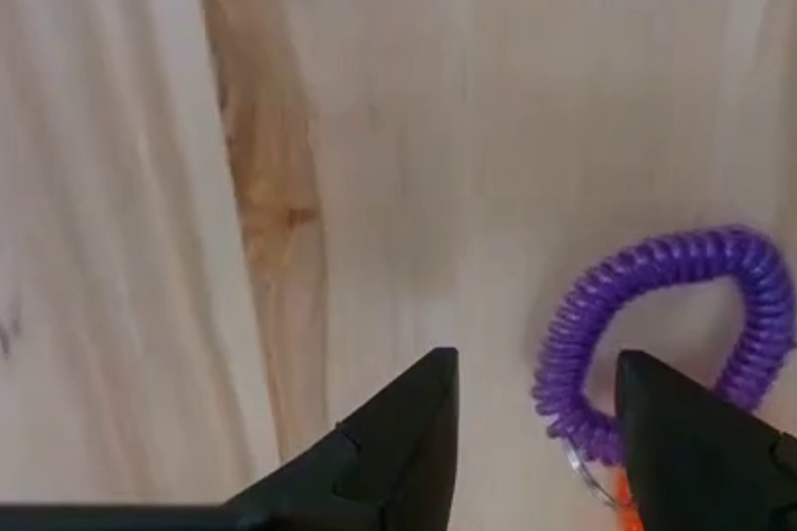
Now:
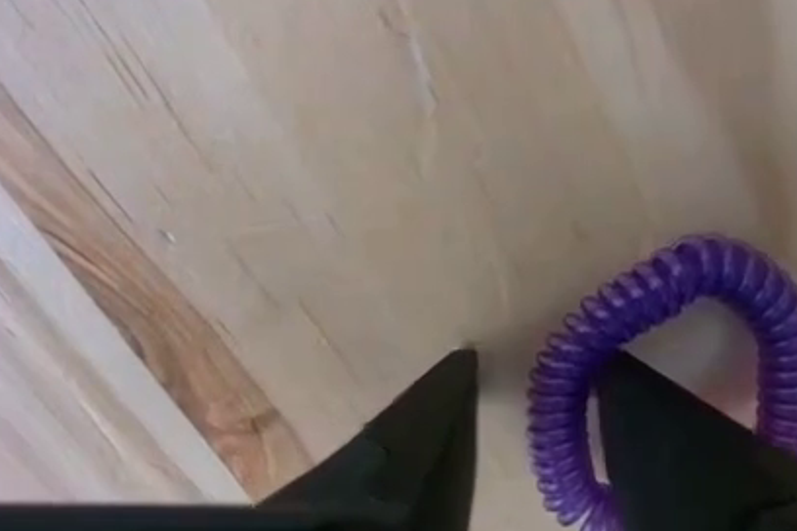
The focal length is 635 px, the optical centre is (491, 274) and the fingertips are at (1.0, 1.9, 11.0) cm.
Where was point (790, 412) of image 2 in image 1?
[742, 385]
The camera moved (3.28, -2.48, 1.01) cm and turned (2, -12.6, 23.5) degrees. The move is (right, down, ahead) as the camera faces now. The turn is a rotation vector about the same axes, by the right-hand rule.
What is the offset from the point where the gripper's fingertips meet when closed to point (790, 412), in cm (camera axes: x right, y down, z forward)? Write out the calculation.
Same point in image 1: (742, 385)
Lens distortion: small
Without the rotation = (742, 385) rotated by (-2, 12.6, -23.5) degrees = (953, 268)
Shift in x = 953 − 790 = 163 px
Pixels from centre = 953 − 491 = 462 px
Depth = (focal length × move right − pixels from centre × move ahead) / shift = (635 × 3.28 − 462 × 1.01) / 163 = (2082.8 − 466.62) / 163 = 1616.18 / 163 = 9.9 cm
Right of the camera = (x − centre x) × depth / focal length = (790 − 491) × 9.9 / 635 = 4.7 cm
Down from the camera = (y − centre y) × depth / focal length = (412 − 274) × 9.9 / 635 = 2.2 cm
Offset = (right, down, depth) − fingertips = (4.7, 2.2, 9.9) − (1.0, 1.9, 11.0) = (3.7, 0.3, -1.1) cm
If I closed now, would that point be between the fingertips? maybe
